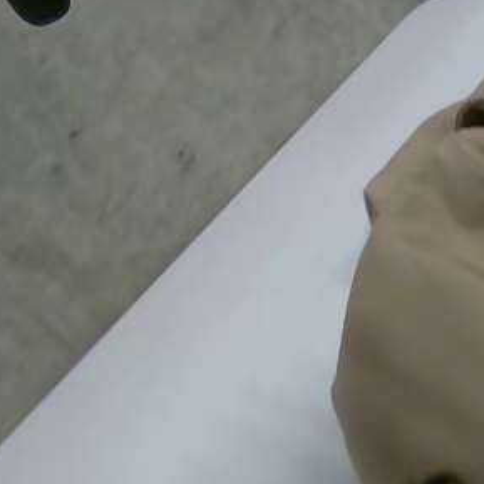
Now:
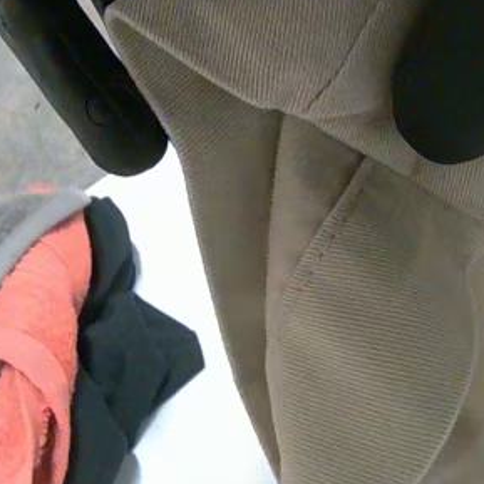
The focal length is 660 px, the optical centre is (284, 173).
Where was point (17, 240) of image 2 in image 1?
out of view
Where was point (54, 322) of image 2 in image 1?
out of view
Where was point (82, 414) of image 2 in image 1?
out of view
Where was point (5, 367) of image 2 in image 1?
out of view
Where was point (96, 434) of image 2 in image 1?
out of view
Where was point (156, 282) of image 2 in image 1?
out of view
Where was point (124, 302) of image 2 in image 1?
out of view
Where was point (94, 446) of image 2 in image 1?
out of view
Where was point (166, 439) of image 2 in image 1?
out of view
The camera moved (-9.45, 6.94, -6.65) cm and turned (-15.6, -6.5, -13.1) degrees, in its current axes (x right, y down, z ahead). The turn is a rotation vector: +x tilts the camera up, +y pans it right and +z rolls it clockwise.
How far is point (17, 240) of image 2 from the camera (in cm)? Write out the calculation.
In image 1: out of view, so can't triangulate
Estimated depth ≈ 38.9 cm
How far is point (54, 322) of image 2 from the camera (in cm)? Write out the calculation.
In image 1: out of view, so can't triangulate
Estimated depth ≈ 32.7 cm
